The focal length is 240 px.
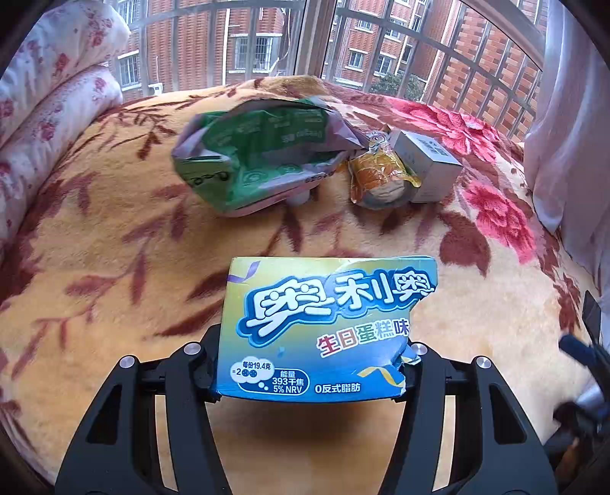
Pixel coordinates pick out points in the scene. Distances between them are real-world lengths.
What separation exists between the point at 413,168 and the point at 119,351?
303 mm

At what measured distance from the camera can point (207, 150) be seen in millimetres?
146

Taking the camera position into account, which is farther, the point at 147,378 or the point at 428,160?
the point at 428,160

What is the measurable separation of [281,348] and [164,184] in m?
0.20

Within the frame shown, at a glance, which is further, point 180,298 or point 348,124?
point 348,124

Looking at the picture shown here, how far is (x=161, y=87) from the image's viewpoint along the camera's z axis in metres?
0.47

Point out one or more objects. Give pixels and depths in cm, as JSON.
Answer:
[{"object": "crumpled green bag", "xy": [259, 152], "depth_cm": 19.7}, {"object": "small grey box", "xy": [431, 164], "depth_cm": 20.1}, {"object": "yellow-orange snack wrapper", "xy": [381, 175], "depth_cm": 20.4}]

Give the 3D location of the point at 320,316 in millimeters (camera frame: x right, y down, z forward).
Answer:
(4, 23, 75)

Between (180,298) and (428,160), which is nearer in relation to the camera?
(180,298)

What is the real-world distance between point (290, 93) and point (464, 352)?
47.9 centimetres

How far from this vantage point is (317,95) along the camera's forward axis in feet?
1.30

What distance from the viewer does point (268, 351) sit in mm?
69

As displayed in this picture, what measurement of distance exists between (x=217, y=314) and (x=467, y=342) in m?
0.20

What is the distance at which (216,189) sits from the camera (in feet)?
0.53

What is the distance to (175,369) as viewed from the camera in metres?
0.06

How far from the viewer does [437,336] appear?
0.512ft

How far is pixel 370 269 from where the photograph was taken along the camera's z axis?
0.09 meters

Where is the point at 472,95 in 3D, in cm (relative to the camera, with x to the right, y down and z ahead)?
(55.0, -50.5, 50.9)
